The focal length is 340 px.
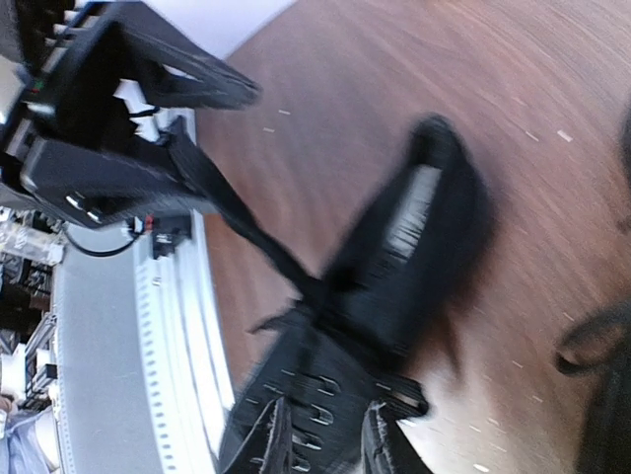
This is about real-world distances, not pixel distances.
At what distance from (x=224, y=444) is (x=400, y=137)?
23.6 centimetres

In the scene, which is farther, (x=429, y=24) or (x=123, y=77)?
(x=429, y=24)

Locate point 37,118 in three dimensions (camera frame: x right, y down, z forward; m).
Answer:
(-0.116, -0.048, 0.098)

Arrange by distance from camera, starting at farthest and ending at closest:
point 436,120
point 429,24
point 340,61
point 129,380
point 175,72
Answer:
point 129,380, point 340,61, point 429,24, point 175,72, point 436,120

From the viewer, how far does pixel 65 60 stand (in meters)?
0.100

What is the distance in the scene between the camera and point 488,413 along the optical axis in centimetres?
14.4

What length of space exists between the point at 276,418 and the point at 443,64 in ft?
0.822

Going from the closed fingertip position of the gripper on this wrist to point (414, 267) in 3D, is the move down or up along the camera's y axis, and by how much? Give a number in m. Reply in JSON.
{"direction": "up", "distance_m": 0.041}

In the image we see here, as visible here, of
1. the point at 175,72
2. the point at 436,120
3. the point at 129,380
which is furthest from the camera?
the point at 129,380

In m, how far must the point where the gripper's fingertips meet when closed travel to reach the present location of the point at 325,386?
0.060

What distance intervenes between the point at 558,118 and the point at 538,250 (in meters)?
0.086

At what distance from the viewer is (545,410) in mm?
128

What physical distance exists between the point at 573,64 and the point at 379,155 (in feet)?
0.525

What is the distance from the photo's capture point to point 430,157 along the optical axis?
13.5 centimetres

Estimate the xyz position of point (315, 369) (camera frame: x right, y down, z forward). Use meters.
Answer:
(-0.003, 0.065, 0.154)

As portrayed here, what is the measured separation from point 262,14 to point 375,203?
380 millimetres

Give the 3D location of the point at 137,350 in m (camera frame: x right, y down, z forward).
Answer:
(-0.205, 0.129, 0.323)

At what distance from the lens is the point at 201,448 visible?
0.776 feet

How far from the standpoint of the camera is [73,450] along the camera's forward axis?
38.1cm

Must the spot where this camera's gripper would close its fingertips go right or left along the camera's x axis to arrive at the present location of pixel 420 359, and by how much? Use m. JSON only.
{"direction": "right", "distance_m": 0.055}

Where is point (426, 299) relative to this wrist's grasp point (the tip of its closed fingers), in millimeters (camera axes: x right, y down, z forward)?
(45, -26, 48)

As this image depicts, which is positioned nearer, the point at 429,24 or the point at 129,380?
the point at 429,24

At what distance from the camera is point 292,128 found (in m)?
0.287

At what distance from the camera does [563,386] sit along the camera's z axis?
0.416 ft

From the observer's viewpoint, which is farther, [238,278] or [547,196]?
[238,278]

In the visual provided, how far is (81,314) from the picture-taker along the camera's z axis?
44.9 centimetres

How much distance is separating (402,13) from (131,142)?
25.9 cm
